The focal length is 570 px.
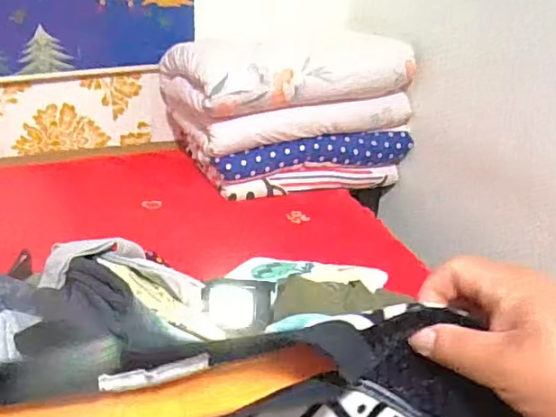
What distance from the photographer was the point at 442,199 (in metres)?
1.901

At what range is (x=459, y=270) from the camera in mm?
310

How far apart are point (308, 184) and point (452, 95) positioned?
518 millimetres

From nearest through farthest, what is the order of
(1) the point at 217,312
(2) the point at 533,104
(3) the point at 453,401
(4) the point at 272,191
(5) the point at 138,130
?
(3) the point at 453,401, (1) the point at 217,312, (2) the point at 533,104, (4) the point at 272,191, (5) the point at 138,130

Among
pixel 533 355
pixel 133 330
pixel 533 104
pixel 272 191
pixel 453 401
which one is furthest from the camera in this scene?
pixel 272 191

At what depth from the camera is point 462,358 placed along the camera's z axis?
29.5 centimetres

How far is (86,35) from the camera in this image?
5.875 feet

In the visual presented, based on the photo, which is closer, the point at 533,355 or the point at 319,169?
the point at 533,355

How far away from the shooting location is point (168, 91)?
1.888m

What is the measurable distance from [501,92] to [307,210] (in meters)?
0.637

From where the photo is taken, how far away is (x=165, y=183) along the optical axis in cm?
178.2

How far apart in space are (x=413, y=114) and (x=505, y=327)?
1682mm

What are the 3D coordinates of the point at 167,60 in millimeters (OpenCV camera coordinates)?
(-357, -474, 1815)

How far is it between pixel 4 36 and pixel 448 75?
1.358m

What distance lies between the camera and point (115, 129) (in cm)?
196.5

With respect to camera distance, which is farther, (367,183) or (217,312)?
(367,183)

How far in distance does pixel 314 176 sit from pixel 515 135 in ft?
1.891

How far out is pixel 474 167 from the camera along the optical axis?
178.1 cm

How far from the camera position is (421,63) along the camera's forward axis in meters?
1.856

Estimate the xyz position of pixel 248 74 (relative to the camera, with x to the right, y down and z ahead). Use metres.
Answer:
(-0.083, -0.368, 1.564)

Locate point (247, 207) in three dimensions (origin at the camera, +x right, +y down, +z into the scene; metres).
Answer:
(-0.093, -0.002, 1.694)

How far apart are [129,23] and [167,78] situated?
20.7 cm

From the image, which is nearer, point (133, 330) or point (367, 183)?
point (133, 330)
